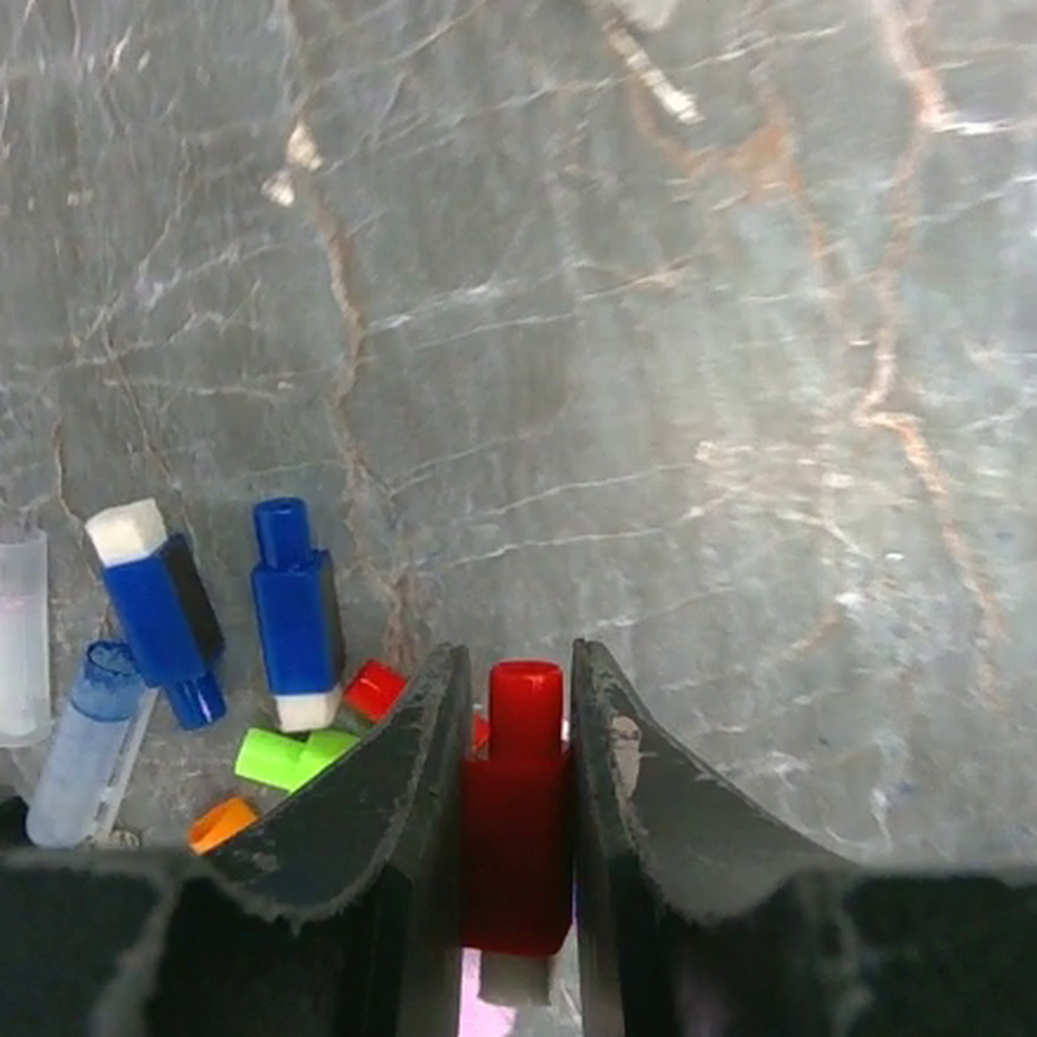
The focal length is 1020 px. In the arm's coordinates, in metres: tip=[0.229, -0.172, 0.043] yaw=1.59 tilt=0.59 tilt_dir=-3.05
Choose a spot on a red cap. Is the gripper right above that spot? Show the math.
Red cap: at (519, 795)
Going straight down, the gripper lands at: (520, 665)
Offset right in the image ≈ 0.002 m
Offset up in the image ≈ 0.001 m
Image right, in the arm's axes = (cos(yaw), sin(yaw)) = (cos(1.59), sin(1.59)) = (-0.019, 1.000)
Image up, in the arm's axes = (-sin(yaw), cos(yaw)) = (-1.000, -0.019)
Move = offset right * image right + offset up * image up = 0.002 * (-0.019, 1.000) + 0.001 * (-1.000, -0.019) = (-0.001, 0.002) m
Goal = tip + move = (0.229, -0.172) + (-0.001, 0.002) = (0.228, -0.170) m
Length of the move = sqrt((-0.001)^2 + 0.002^2) = 0.002 m
Lined up (within 0.02 m)? 0.002 < 0.02, so yes
